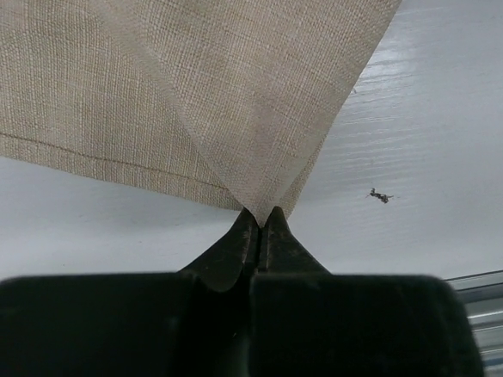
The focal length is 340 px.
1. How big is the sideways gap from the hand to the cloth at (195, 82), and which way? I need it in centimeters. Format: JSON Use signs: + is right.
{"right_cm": -2.5}
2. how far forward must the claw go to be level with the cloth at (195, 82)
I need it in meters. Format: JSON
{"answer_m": 0.026}
